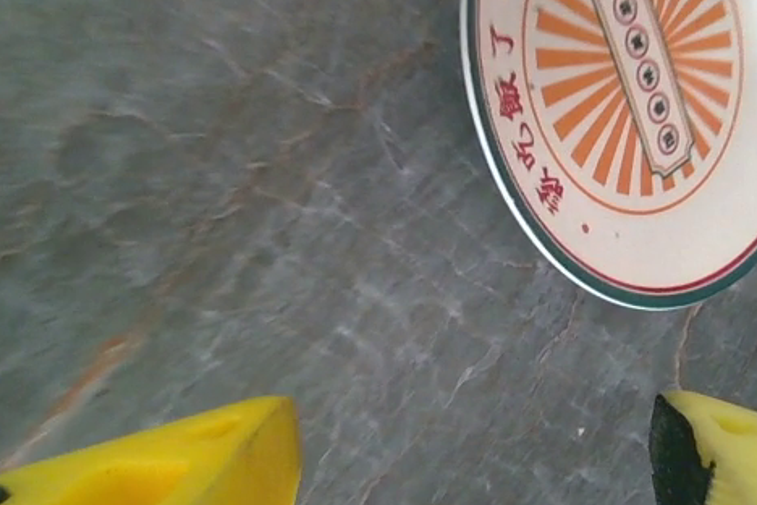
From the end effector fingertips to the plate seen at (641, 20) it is 173 mm.
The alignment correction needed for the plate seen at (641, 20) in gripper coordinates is 58 mm to the right and 28 mm up.
